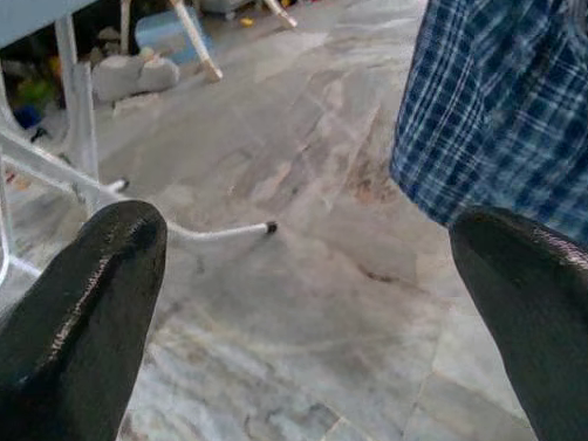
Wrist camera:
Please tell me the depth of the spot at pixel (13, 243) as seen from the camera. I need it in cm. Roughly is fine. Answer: About 110 cm.
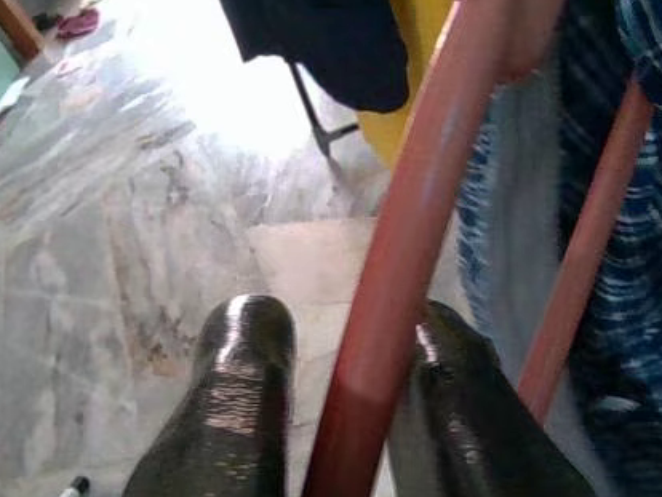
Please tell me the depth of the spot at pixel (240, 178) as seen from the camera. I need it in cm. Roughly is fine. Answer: About 148 cm.
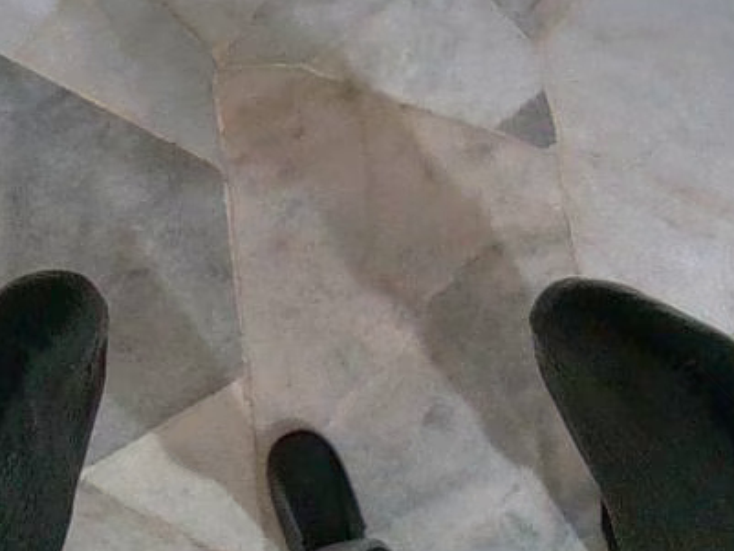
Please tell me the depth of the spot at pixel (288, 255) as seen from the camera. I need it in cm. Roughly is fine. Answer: About 67 cm.
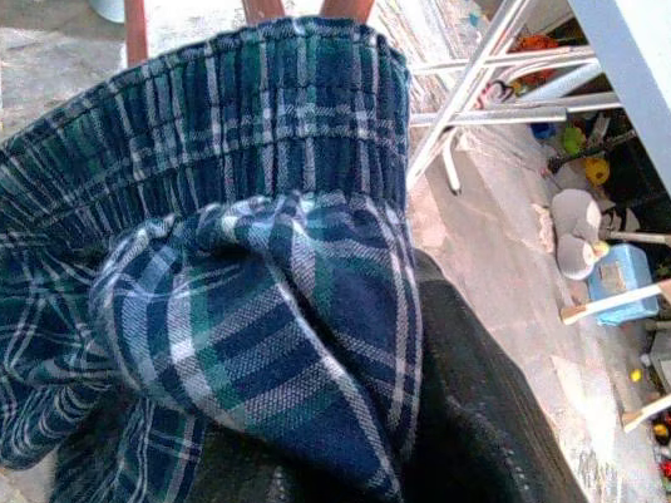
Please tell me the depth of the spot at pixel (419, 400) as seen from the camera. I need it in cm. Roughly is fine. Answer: About 6 cm.
